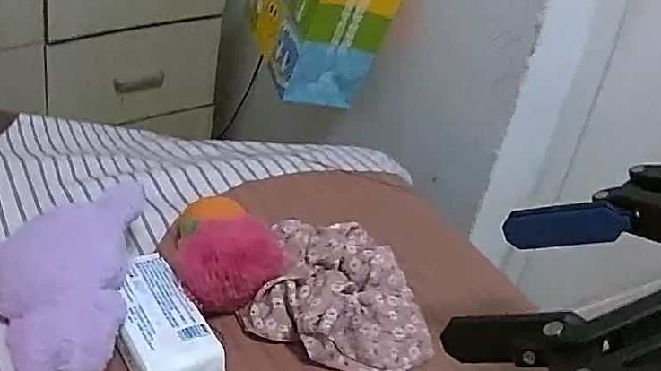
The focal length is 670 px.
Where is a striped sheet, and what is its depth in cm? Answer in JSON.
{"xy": [28, 194], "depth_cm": 40.9}
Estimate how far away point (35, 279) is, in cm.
31.2
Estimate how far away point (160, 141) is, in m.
0.577
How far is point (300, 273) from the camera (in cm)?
35.4
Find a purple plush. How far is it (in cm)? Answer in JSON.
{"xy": [64, 292], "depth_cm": 30.8}
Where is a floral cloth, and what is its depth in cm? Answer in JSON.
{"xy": [342, 301], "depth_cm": 33.5}
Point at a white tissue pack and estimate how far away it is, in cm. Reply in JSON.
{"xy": [171, 328], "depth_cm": 32.4}
